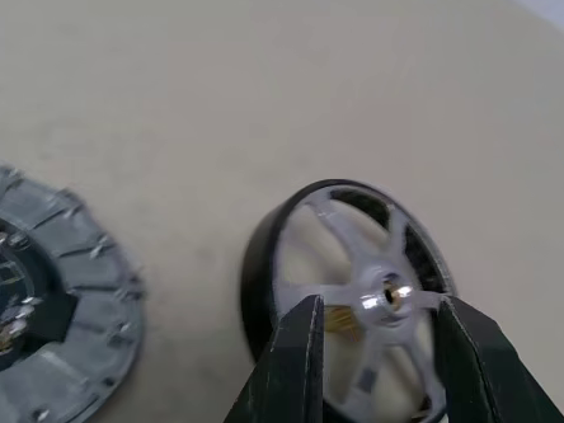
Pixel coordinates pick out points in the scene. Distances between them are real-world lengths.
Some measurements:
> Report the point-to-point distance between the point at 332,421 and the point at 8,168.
11.1 centimetres
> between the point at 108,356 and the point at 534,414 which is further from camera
The point at 108,356
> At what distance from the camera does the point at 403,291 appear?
13.2 centimetres
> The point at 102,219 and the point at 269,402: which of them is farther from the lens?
The point at 102,219
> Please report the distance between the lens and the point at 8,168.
14.5 centimetres
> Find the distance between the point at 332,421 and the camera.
11.9 centimetres
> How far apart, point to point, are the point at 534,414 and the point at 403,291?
6.8 centimetres
